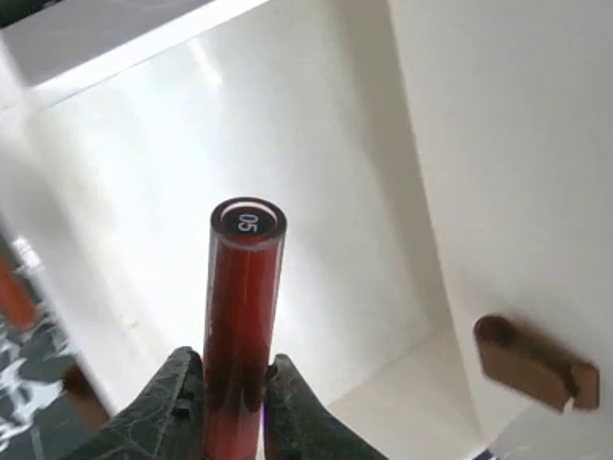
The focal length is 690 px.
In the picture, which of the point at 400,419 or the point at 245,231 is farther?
the point at 400,419

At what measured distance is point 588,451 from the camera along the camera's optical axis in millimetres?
221

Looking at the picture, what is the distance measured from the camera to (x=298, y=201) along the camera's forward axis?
28.2 centimetres

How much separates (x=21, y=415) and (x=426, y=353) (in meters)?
0.20

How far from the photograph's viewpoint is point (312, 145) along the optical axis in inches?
10.75

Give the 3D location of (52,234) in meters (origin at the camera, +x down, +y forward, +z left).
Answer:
(0.001, 0.155, 0.059)

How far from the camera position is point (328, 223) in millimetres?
296

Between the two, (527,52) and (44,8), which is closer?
(527,52)

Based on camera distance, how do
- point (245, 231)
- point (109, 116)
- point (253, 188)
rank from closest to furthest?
point (245, 231), point (109, 116), point (253, 188)

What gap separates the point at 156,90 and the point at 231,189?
0.162 ft

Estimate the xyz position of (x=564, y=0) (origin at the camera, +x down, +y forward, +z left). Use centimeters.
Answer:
(-4.2, 13.6, -4.7)

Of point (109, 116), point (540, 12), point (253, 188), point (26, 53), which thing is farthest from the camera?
point (253, 188)

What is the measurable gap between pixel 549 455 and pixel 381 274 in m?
0.11

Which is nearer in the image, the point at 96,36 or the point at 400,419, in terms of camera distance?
the point at 96,36

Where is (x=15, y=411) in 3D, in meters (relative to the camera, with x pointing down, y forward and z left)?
(0.072, 0.260, 0.116)

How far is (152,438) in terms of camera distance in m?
0.09

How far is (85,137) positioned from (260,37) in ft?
0.23

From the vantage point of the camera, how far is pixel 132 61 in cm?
14.9

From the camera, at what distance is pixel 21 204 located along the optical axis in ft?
0.49

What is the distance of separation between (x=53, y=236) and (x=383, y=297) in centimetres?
20.5

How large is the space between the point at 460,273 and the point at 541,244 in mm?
47

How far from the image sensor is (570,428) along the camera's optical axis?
0.728 feet

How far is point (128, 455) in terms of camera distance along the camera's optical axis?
0.277ft
